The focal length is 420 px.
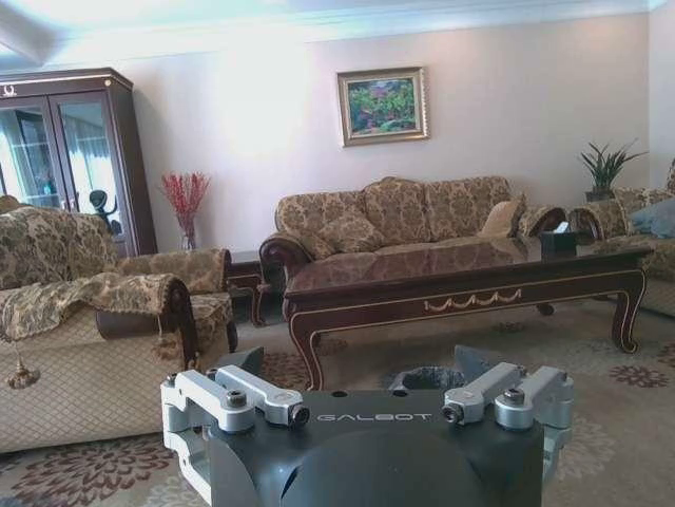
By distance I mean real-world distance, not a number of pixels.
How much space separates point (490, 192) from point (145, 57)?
10.544 ft

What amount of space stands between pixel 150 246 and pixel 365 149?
208.3cm

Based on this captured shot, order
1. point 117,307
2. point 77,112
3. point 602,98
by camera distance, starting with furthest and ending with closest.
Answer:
point 602,98, point 77,112, point 117,307

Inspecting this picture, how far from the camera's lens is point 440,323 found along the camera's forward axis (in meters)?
2.669

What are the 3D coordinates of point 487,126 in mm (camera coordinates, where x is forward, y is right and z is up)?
(3855, 1383, 1240)

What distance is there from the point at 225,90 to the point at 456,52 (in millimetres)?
2106

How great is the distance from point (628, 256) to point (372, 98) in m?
2.554

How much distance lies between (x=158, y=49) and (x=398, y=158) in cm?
229.9

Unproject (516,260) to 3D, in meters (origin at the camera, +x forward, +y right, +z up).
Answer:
(1.931, 0.824, -0.004)

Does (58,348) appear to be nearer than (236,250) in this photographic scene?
Yes

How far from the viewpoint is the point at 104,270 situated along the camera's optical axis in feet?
6.700

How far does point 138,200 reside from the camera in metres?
3.448

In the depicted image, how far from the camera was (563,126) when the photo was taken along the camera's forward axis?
3.908m

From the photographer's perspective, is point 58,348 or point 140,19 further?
point 140,19

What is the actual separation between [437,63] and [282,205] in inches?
75.39

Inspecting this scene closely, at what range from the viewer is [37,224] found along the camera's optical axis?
1776 millimetres

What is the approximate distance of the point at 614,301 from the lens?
2.628 m

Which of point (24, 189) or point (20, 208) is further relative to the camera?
point (24, 189)

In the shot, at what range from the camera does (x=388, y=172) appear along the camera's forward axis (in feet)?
12.634

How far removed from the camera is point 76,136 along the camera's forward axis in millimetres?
3255

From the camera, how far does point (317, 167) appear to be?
12.446 feet

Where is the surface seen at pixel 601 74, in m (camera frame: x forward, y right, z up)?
(3.882, 2.474, 1.743)

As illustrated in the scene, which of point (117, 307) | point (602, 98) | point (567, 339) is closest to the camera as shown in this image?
point (117, 307)
